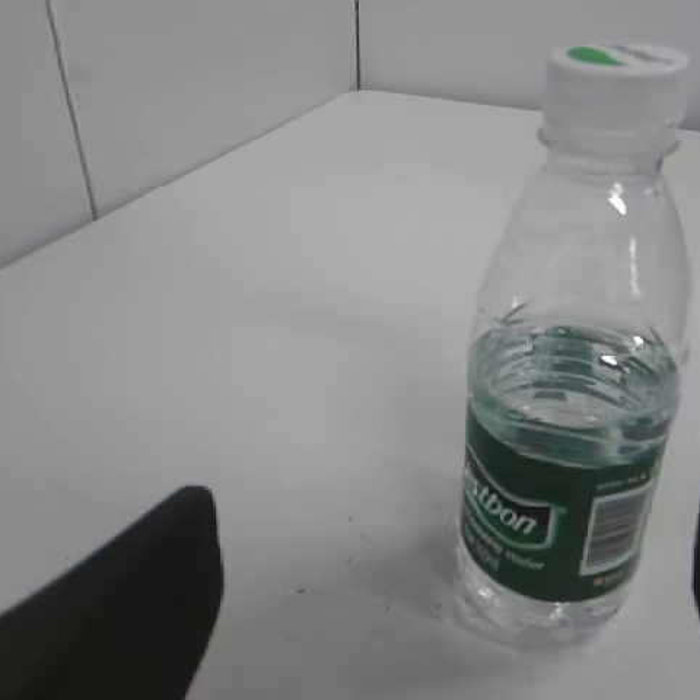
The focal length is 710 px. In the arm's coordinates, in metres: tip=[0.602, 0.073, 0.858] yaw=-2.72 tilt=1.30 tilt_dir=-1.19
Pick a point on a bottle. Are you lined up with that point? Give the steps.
Bottle: at (581, 423)
Where the gripper would land if lowered straight down: below the picture
Error right in the picture: about 0.044 m
Error up in the picture: about 0.078 m
Picture right, in the arm's axes = (cos(yaw), sin(yaw)) = (cos(-2.72), sin(-2.72)) = (-0.912, -0.409)
Picture up, in the arm's axes = (-sin(yaw), cos(yaw)) = (0.409, -0.912)
Move = error right * picture right + error up * picture up = 0.044 * (-0.912, -0.409) + 0.078 * (0.409, -0.912) = (-0.008, -0.089) m
New position = tip + move = (0.602, 0.073) + (-0.008, -0.089) = (0.594, -0.016) m
Distance to move = sqrt((-0.008)^2 + (-0.089)^2) = 0.089 m
Lined up (within 0.02 m)? 0.089 >= 0.02, so no
